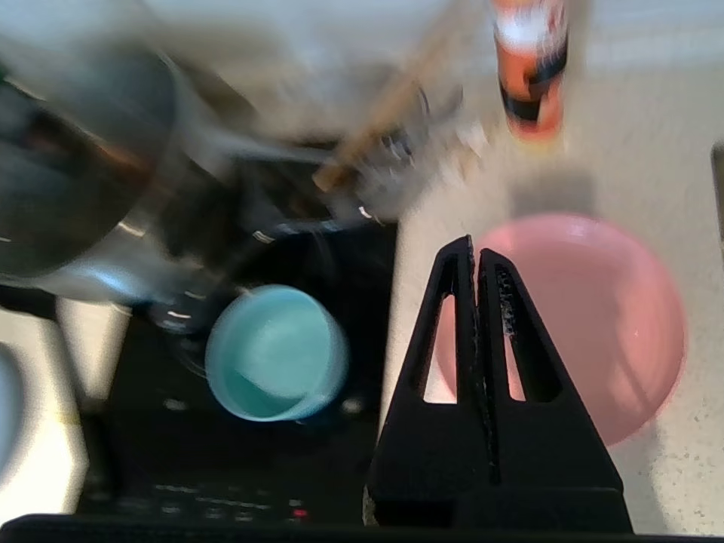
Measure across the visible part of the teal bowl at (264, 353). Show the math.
True size ≈ 12.4 cm
Opposite edges: (205, 357), (348, 348)
Size in pixels = √((348 - 205)² + (357 - 348)²) = 143 px
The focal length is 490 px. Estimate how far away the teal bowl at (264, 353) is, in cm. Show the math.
Distance from the camera = focal length × true size / size in pixels = 490 × 12.4 / 143 = 42.5 cm
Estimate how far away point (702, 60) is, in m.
0.48
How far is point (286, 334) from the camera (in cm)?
46.3
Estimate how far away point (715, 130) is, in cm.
45.4
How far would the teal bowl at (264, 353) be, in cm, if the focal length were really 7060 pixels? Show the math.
Distance from the camera = focal length × true size / size in pixels = 7060 × 12.4 / 143 = 612.2 cm
